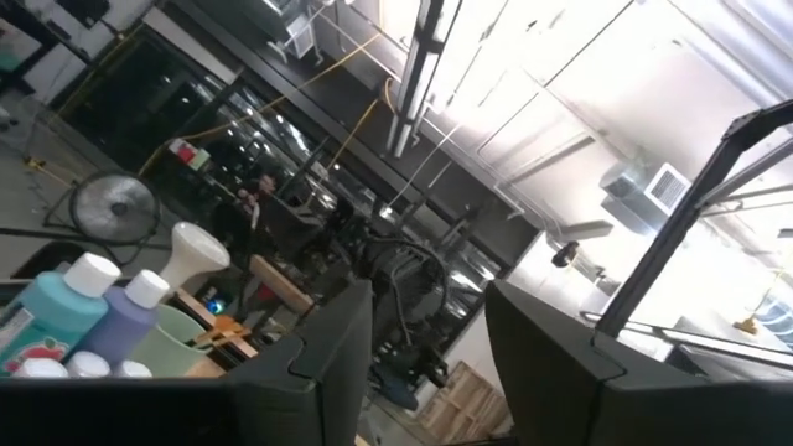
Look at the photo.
Input: How far must the arm move sideways so the gripper is aligned with the teal tall bottle at pixel (56, 310) in centimeters? Format: JSON Use signs: + is right.
Output: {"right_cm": -24.6}
Input: In the gripper frame, how far must I translate up or down so I'm aligned with the teal tall bottle at pixel (56, 310) in centimeters? Format: JSON Positive means up.
Output: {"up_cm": -9.1}
Input: Along the viewing direction, how far away is the teal tall bottle at pixel (56, 310) in centimeters? Format: JSON
Output: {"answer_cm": 27.2}
